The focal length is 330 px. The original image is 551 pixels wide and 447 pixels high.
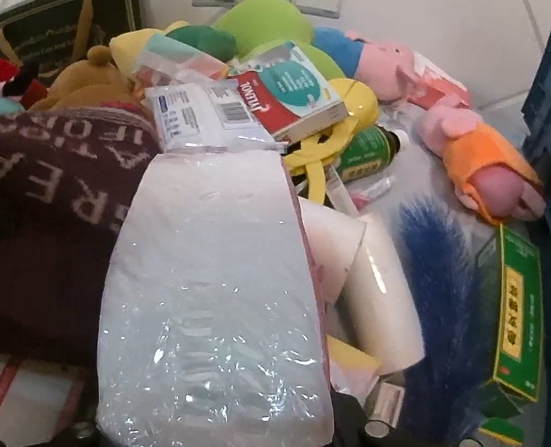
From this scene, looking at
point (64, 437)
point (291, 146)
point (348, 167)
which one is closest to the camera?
point (64, 437)

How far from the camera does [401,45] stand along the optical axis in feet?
1.461

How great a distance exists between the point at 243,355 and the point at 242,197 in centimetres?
5.3

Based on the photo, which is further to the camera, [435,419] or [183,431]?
[435,419]

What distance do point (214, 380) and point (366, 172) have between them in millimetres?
294

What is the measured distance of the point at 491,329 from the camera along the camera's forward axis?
0.200 metres

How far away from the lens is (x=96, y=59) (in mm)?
274

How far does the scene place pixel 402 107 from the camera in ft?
1.550

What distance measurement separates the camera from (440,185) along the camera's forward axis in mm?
364

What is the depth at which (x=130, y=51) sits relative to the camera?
0.353 metres

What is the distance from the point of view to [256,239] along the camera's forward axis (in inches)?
3.83

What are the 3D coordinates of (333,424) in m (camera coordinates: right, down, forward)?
(0.016, 0.049, 0.070)

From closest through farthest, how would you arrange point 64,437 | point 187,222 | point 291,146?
point 64,437
point 187,222
point 291,146

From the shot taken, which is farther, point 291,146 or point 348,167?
point 348,167

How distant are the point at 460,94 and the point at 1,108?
606mm

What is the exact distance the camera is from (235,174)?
119 mm

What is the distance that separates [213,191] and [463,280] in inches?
8.57

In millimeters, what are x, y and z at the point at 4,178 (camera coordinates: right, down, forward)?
(-99, -22, 93)

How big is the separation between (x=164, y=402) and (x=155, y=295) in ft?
0.093

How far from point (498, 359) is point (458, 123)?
280mm

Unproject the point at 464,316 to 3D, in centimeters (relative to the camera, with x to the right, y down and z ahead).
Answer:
(14.3, 6.1, 21.0)

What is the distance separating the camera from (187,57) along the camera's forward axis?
0.244 meters

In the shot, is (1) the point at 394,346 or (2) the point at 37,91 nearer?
(1) the point at 394,346
